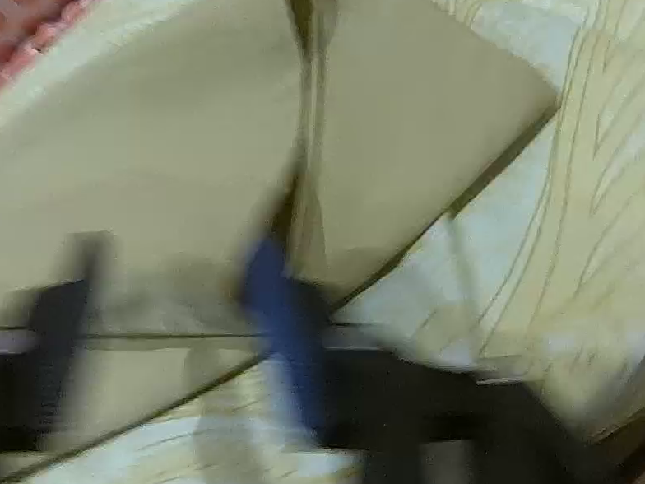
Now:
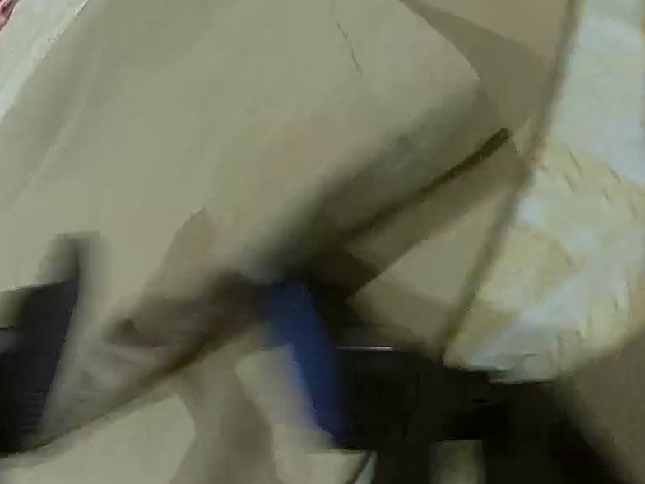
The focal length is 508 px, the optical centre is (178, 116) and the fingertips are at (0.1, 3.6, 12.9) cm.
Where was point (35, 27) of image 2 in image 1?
[122, 13]
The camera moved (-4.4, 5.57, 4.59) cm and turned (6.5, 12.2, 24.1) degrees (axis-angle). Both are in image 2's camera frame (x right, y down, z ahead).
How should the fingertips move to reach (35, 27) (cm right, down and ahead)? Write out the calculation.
Match in image 1: (122, 13)
Lens distortion: small
Corrected for the turn = (122, 13) rotated by (-6.5, -12.2, -24.1) degrees = (-15, 123)
Parallax in y = 123 - 27 = 96 px
Pixels from centre = 123 - 116 = 7 px
Depth = (focal length * move down - pixels from centre * move ahead) / parallax = (508 * 5.57 - 7 * 4.59) / 96 = (2829.56 - 32.13) / 96 = 2797.43 / 96 = 29.1 cm
Right of the camera: about -8.5 cm
Down from the camera: about -5.3 cm
Offset = (right, down, depth) - fingertips = (-8.5, -5.3, 29.1) - (0.1, 3.6, 12.9) = (-8.6, -8.9, 16.2) cm
Between the fingers? no
